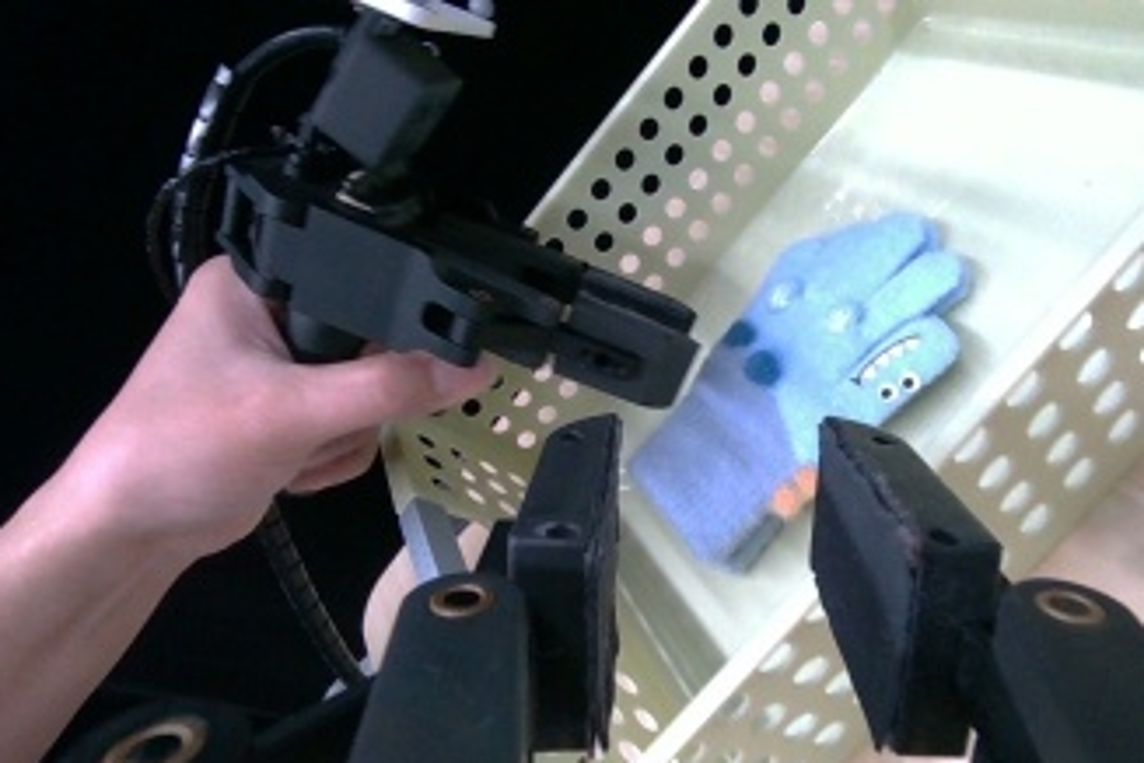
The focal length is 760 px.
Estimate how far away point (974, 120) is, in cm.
28.1
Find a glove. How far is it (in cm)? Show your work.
Pixel: (830, 369)
Edges: (663, 513), (940, 236)
Size in the image = √((940 − 663)² + (513 − 236)²) = 392 px
Real size ≈ 13.4 cm
Depth = focal length × real size / size in the image = 760 × 13.4 / 392 = 26.0 cm
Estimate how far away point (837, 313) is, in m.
0.26
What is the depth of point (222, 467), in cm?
22.4
